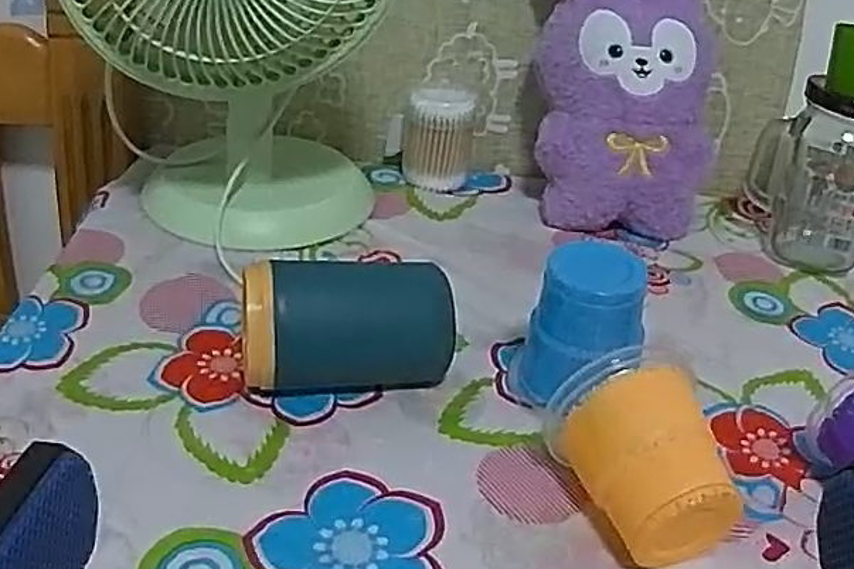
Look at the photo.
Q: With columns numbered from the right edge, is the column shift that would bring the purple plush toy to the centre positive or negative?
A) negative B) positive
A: B) positive
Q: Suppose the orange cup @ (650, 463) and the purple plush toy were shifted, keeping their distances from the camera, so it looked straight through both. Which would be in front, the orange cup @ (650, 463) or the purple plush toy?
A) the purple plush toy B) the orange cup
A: B) the orange cup
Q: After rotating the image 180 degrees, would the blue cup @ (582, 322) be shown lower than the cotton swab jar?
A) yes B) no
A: B) no
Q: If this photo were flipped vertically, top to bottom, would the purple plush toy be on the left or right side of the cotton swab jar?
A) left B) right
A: B) right
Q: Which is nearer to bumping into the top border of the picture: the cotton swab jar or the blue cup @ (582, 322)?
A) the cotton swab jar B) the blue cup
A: A) the cotton swab jar
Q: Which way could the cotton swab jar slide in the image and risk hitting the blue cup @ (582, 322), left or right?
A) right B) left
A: A) right
